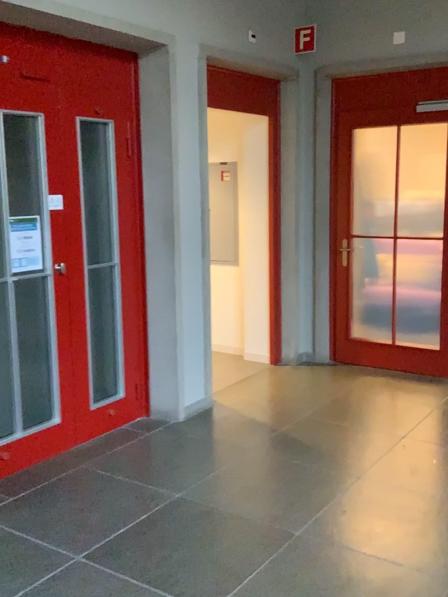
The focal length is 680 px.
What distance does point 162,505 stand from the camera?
3.33m

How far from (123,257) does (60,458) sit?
4.25 ft

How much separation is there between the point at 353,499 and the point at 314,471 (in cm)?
38

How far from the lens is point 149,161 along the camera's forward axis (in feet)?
13.9

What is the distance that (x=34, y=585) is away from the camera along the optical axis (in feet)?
8.83

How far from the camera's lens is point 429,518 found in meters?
3.16

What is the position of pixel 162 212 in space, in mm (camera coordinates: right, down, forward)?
(-398, -550, 4358)

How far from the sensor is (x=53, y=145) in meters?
3.79

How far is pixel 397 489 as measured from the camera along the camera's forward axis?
346 cm

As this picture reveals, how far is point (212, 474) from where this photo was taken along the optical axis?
3684 mm

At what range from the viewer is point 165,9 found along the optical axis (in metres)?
4.10

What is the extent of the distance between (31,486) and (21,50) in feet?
7.45

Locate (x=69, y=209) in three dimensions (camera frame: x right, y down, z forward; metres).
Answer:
(-0.89, -0.51, 3.93)

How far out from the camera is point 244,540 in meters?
3.01

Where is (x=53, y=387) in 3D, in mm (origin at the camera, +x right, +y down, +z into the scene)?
(-987, 519, 3973)

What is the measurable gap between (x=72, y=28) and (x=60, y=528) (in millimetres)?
2524

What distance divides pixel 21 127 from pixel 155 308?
1.44 m
